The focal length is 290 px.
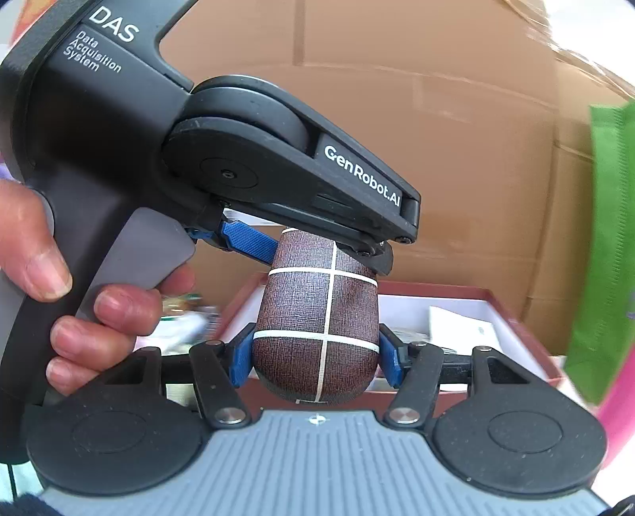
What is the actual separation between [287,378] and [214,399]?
0.161 feet

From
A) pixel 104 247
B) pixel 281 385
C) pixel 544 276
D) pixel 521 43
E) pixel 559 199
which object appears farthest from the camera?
pixel 544 276

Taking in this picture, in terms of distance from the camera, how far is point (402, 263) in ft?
1.150

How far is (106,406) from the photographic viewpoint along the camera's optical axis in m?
0.050

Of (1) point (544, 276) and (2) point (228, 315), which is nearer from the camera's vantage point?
(2) point (228, 315)

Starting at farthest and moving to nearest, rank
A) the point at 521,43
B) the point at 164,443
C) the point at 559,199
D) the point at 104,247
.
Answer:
the point at 559,199
the point at 521,43
the point at 104,247
the point at 164,443

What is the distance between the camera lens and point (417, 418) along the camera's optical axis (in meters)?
0.056

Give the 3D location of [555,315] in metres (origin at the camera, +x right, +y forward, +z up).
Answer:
(0.364, 0.346, -0.086)

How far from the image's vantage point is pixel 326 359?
0.356ft

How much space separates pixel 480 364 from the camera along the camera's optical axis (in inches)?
3.00

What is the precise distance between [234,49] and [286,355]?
13.44 inches

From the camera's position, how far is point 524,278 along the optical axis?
1.120 ft

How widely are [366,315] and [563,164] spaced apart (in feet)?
1.226

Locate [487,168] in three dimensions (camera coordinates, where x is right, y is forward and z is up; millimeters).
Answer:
(200, 300, 108)

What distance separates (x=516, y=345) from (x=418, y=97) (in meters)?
0.280

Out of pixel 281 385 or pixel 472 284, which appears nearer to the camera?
pixel 281 385

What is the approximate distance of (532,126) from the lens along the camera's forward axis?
272 mm

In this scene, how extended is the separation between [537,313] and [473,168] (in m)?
0.242

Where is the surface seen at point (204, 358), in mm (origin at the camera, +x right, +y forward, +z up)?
(-35, 82, -30)

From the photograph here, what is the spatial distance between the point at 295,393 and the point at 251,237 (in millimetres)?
104

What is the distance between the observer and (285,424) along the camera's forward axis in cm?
5.5

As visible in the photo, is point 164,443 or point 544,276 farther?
point 544,276

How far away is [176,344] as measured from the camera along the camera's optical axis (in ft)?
1.024
